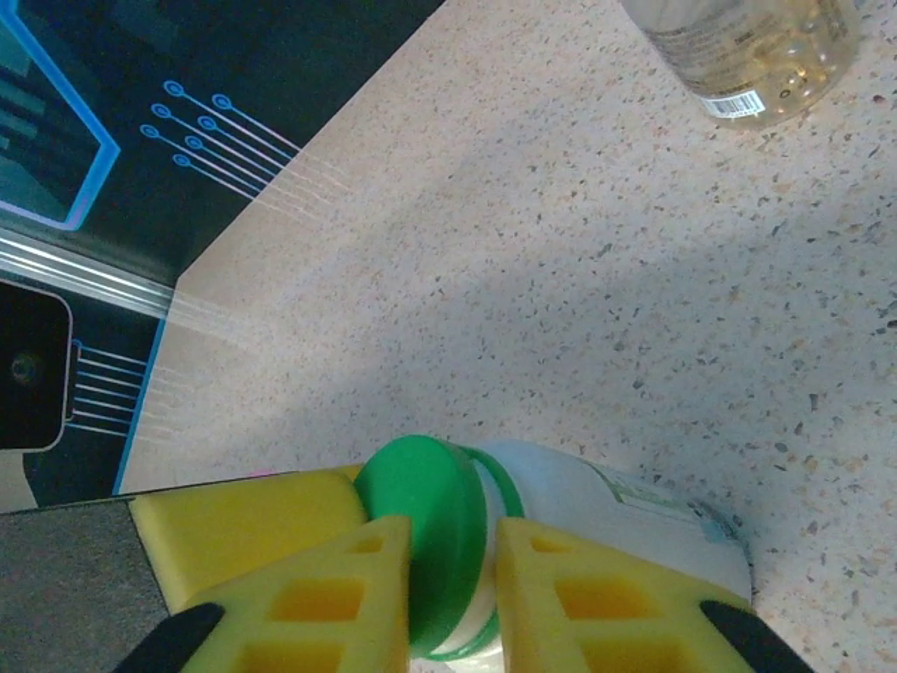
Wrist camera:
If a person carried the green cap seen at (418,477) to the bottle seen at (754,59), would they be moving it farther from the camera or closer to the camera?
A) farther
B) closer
A
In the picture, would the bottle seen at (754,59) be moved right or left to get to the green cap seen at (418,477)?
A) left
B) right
A
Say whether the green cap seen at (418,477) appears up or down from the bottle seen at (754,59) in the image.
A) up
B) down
B
